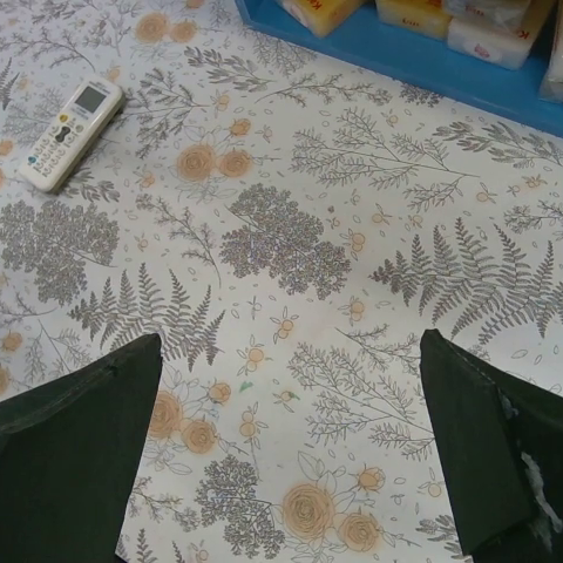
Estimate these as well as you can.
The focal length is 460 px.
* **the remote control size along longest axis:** 129 mm
